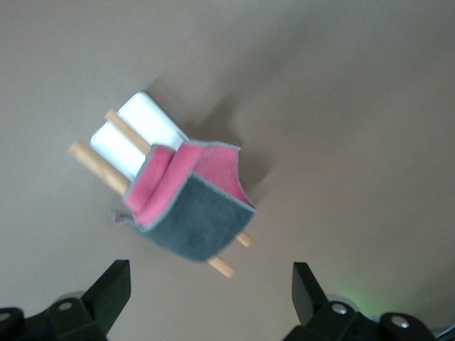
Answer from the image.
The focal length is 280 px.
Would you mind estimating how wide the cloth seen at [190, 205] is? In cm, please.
about 14.4 cm

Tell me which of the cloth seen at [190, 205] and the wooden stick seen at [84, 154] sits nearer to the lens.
the wooden stick

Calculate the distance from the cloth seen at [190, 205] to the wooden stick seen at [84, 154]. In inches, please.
about 4.9 in

